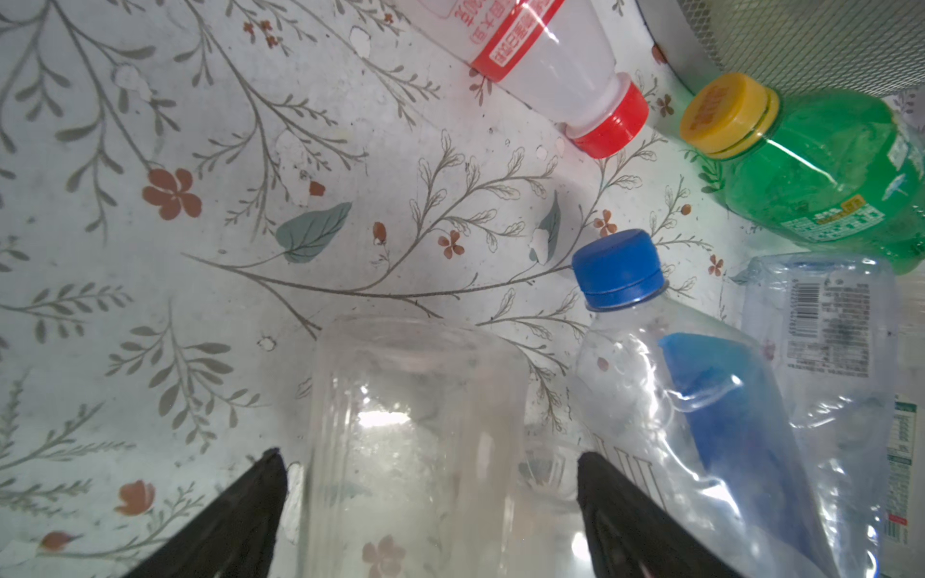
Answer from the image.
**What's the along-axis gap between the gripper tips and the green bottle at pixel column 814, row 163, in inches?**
about 3.5 inches

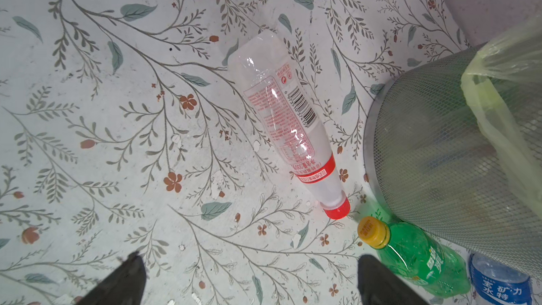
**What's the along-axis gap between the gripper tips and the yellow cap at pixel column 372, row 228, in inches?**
about 4.8 inches

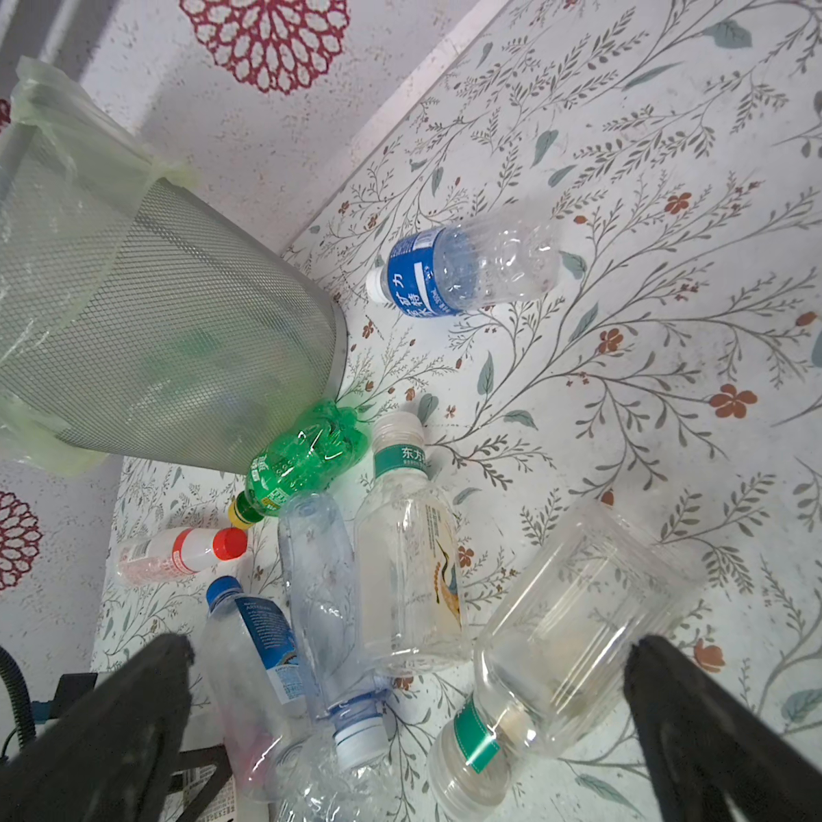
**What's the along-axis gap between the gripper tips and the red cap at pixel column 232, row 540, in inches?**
about 12.2 inches

